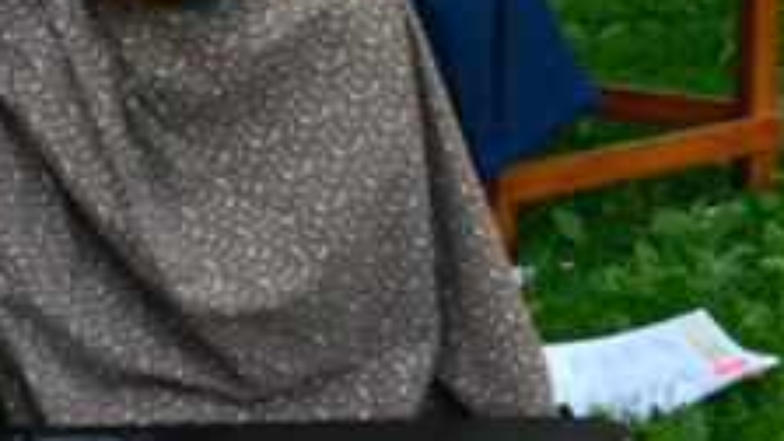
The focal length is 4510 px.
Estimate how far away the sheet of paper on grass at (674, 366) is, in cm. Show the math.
Edges: (560, 405), (773, 355)
Physical size ≈ 26.7 cm
Size in pixels = √((773 - 560)² + (405 - 355)²) = 219 px
Distance = focal length · physical size / size in pixels = 4510 · 26.7 / 219 = 549.8 cm
